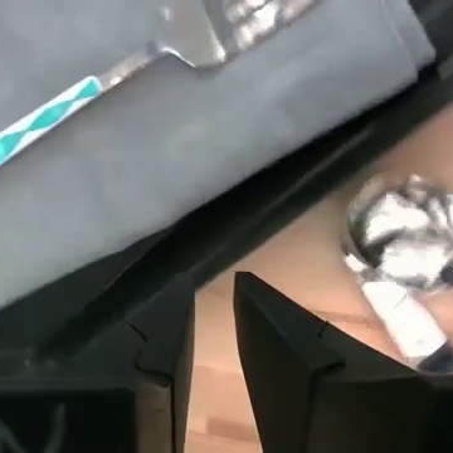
Q: What side-to-side motion aligns the claw with the spoon near <410, 239>? Use mm. A rough figure will do.
A: 75 millimetres to the right
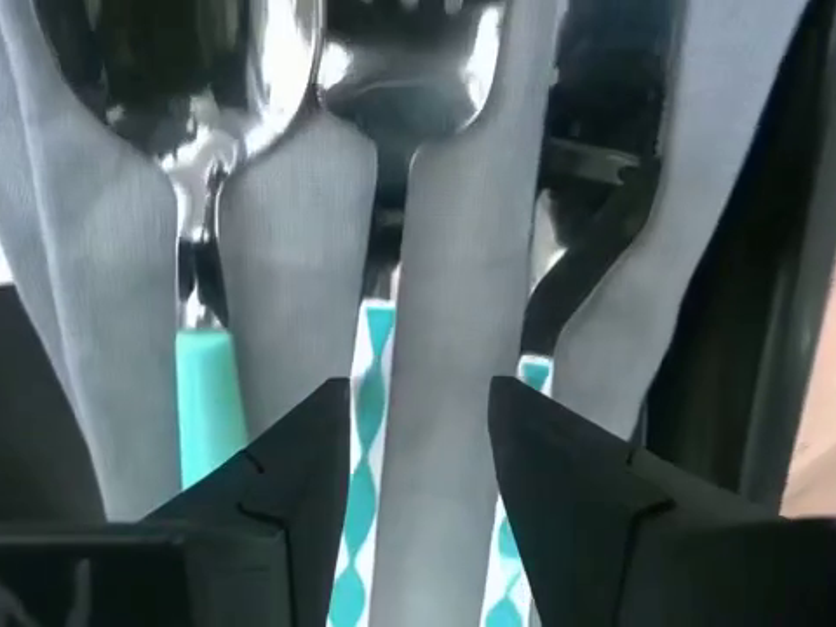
Q: What side-to-side motion aligns the claw with the gray napkin near <53, 281>? Use mm. A rough figure will do.
A: 71 millimetres to the left
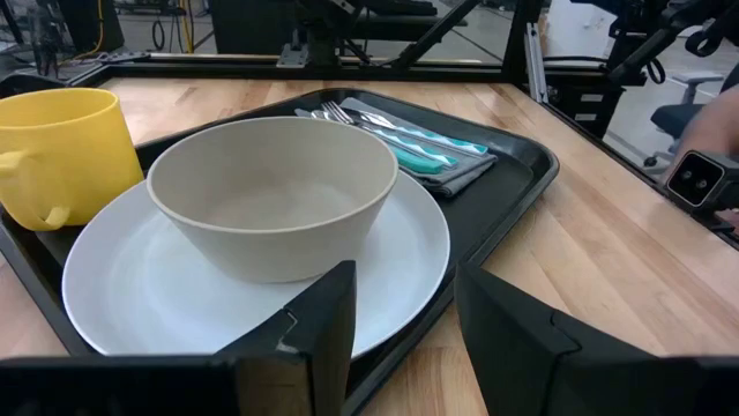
Q: What side-to-side motion aligns the claw with the plate near <232, 290>? Use mm. A rough figure will do.
A: 104 millimetres to the left
